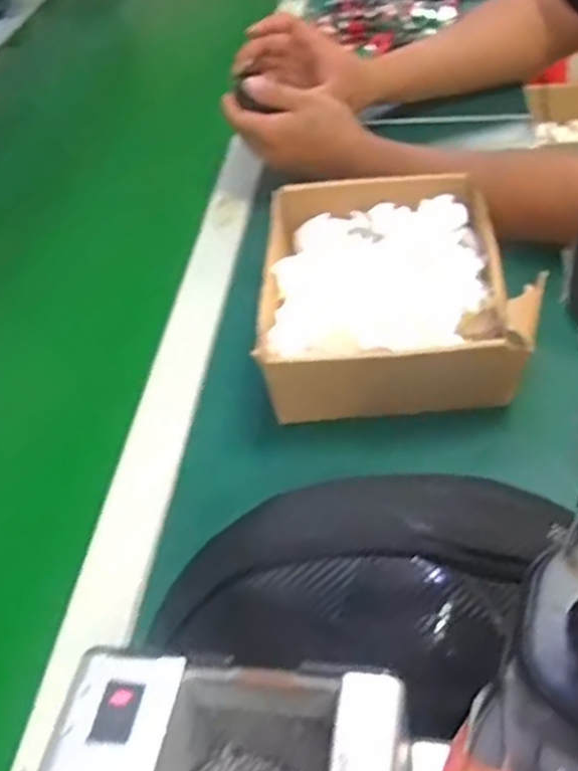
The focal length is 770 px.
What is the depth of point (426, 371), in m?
0.591
